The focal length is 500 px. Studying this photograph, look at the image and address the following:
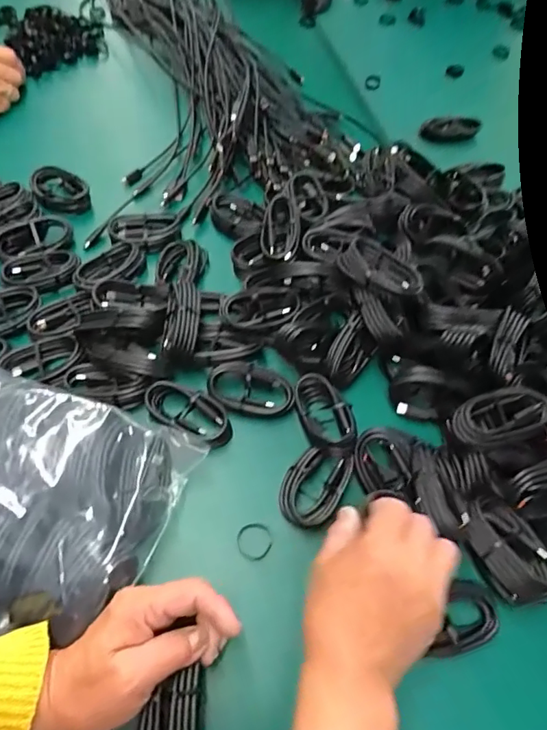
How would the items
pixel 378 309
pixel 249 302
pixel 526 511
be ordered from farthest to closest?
1. pixel 249 302
2. pixel 378 309
3. pixel 526 511

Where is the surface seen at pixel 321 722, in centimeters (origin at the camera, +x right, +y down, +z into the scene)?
(2.3, 17.5, 24.3)

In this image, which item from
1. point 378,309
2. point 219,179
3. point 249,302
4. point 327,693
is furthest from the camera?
point 219,179

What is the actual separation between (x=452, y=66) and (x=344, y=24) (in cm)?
20.0

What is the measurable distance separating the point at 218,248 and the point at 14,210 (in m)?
0.22

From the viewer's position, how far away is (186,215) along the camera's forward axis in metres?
0.55

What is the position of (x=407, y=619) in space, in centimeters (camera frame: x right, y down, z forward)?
(7.3, 13.8, 27.0)

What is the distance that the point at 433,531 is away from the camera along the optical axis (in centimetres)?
31.6

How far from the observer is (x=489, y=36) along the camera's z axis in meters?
0.81

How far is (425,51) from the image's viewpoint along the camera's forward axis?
78.0 cm

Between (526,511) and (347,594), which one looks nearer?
(347,594)

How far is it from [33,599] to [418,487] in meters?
0.26

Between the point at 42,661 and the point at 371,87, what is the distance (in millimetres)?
774

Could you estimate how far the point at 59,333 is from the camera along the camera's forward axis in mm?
445

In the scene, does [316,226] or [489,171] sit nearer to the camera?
[316,226]

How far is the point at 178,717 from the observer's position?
0.915ft

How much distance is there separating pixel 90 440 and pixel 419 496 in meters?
0.24

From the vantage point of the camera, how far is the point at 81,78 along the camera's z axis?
71.4cm

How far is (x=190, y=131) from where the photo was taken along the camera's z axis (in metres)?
0.63

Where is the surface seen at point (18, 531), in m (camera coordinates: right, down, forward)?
(-0.169, 0.110, 0.328)

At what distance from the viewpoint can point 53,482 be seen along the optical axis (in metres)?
0.35

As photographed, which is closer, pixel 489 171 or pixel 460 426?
pixel 460 426

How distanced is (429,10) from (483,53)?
0.488ft
